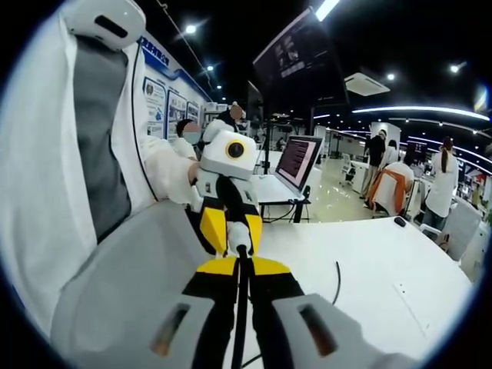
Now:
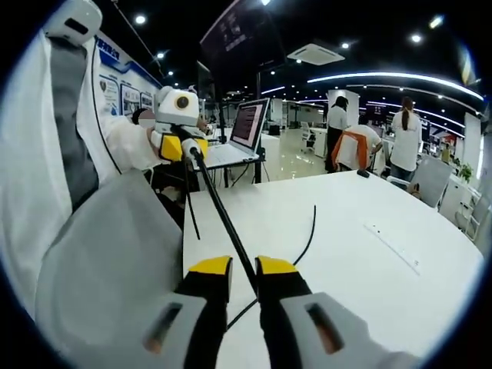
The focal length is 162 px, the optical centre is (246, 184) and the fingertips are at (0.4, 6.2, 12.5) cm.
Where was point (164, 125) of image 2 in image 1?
[210, 177]
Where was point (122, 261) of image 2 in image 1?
[146, 293]
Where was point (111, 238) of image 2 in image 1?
[138, 270]
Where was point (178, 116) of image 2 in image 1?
[228, 166]
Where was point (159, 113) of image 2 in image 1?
[205, 159]
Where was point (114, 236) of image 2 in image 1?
[142, 268]
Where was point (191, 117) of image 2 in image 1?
[243, 168]
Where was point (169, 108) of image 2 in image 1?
[218, 154]
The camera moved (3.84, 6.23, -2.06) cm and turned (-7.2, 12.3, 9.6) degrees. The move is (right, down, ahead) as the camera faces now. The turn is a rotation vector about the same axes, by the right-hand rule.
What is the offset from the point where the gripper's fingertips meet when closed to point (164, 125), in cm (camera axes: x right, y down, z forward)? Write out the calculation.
In image 1: (210, 177)
Lens distortion: too large to triangulate
Depth by eye ≈ 23.6 cm
Right of the camera ≈ -13.8 cm
Down from the camera ≈ -9.9 cm
From the fingertips = (right, down, depth) - fingertips = (-13.8, -9.9, 23.6) - (0.4, 6.2, 12.5) = (-14.2, -16.1, 11.1) cm
Between the fingers? no
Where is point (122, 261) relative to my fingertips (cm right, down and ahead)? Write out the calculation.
In image 1: (146, 293)
Lens distortion: too large to triangulate
Depth by eye ≈ 20.4 cm
Right of the camera ≈ -22.5 cm
Down from the camera ≈ 14.1 cm
From the fingertips = (right, down, depth) - fingertips = (-22.5, 14.1, 20.4) - (0.4, 6.2, 12.5) = (-22.9, 7.9, 7.9) cm
Between the fingers? no
